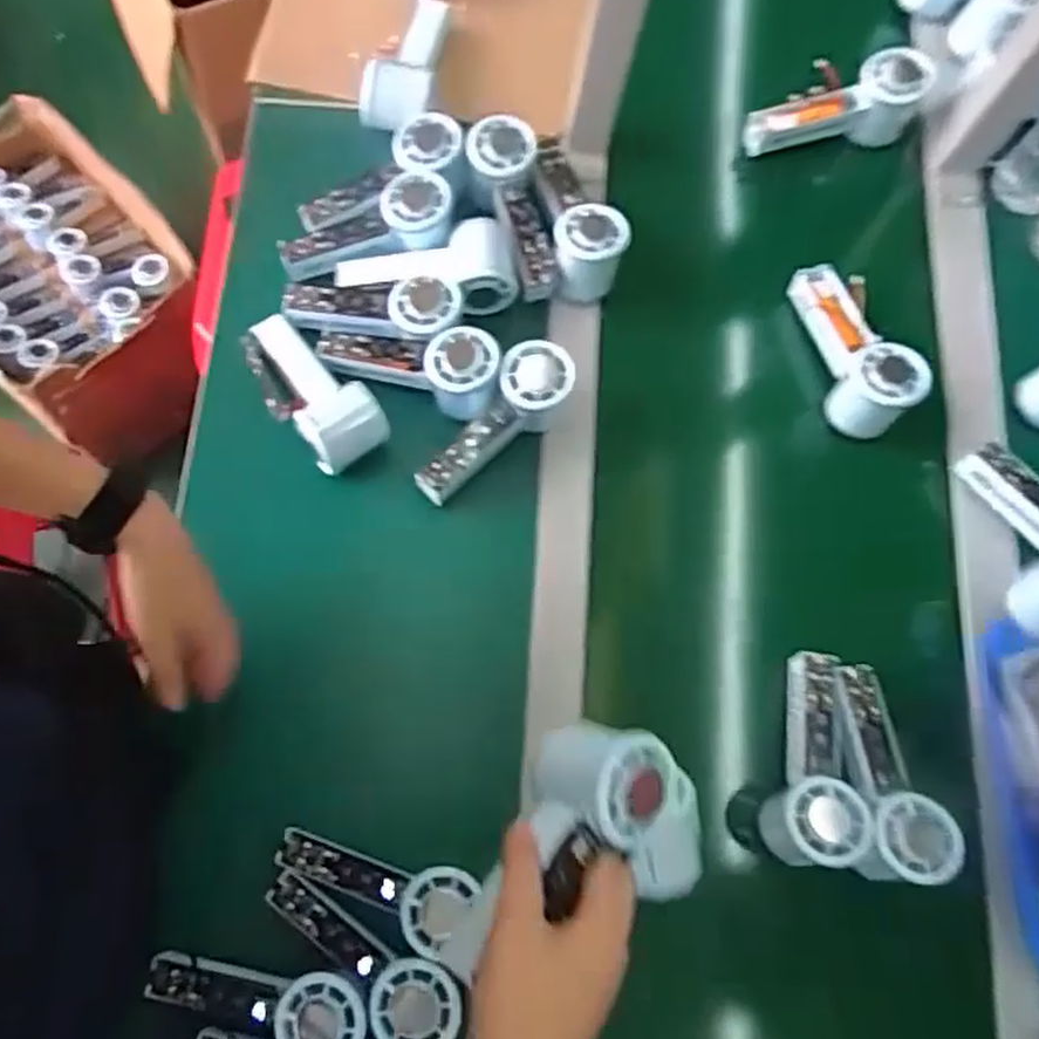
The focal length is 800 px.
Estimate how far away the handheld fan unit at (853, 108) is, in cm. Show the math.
Edges: (746, 156), (935, 64)
True size ≈ 19.5 cm
Size in the image = √((935 - 746)² + (156 - 64)²) = 210 px
Distance from the camera = focal length × true size / size in the image = 800 × 19.5 / 210 = 74.3 cm
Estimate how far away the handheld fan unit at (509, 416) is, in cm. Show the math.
Edges: (559, 346), (438, 507)
True size ≈ 16.5 cm
Size in the image = √((559 - 438)² + (507 - 346)²) = 201 px
Distance from the camera = focal length × true size / size in the image = 800 × 16.5 / 201 = 65.7 cm
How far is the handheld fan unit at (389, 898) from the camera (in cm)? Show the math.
Edges: (286, 828), (453, 931)
True size ≈ 13.5 cm
Size in the image = √((453 - 286)² + (931 - 828)²) = 196 px
Distance from the camera = focal length × true size / size in the image = 800 × 13.5 / 196 = 55.1 cm
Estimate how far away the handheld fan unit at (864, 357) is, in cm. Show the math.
Edges: (791, 278), (921, 404)
True size ≈ 15.0 cm
Size in the image = √((921 - 791)² + (404 - 278)²) = 181 px
Distance from the camera = focal length × true size / size in the image = 800 × 15.0 / 181 = 66.3 cm
